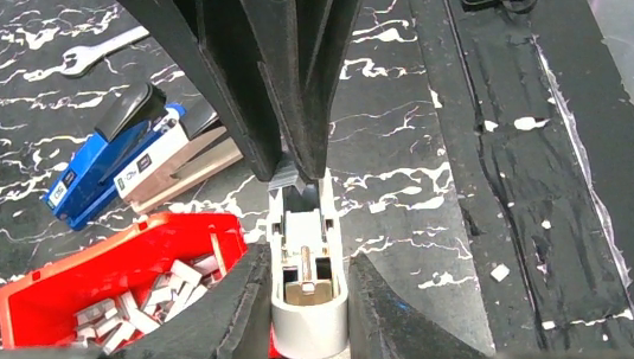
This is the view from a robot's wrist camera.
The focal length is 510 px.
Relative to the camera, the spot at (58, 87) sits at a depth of 56 cm.
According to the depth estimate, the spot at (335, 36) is 19 cm from the camera.
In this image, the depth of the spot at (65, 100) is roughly 55 cm.
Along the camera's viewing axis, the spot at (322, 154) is 19 cm out.
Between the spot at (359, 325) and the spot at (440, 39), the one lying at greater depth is the spot at (440, 39).
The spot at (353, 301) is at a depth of 12 cm.
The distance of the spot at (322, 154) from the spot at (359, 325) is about 10 cm.
